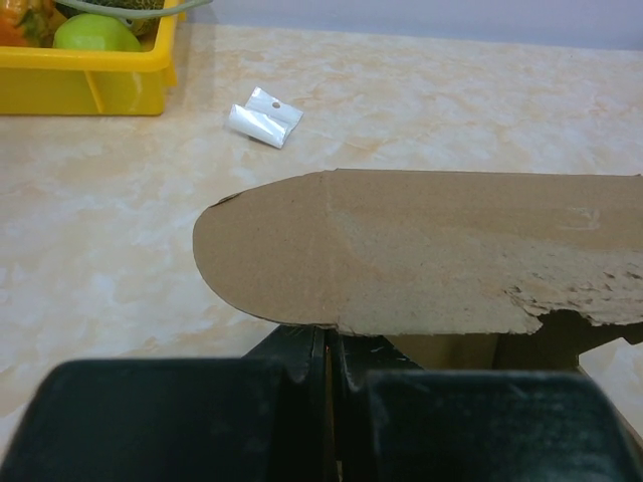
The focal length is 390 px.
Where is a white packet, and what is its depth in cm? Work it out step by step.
Position in the image: (266, 119)
Opposite edges: (243, 106), (289, 132)
Size in the image = sqrt((289 - 243)**2 + (132 - 106)**2) = 53 px
Physical size ~ 4.7 cm
Depth = focal length * physical size / size in the image = 390 * 4.7 / 53 = 34.6 cm
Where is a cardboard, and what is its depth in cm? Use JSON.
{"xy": [356, 251], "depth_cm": 9.7}
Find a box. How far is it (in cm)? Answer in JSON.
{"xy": [43, 80], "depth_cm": 31.3}
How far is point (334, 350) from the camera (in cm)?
8.5
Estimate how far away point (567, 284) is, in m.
0.09
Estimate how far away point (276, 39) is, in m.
0.49
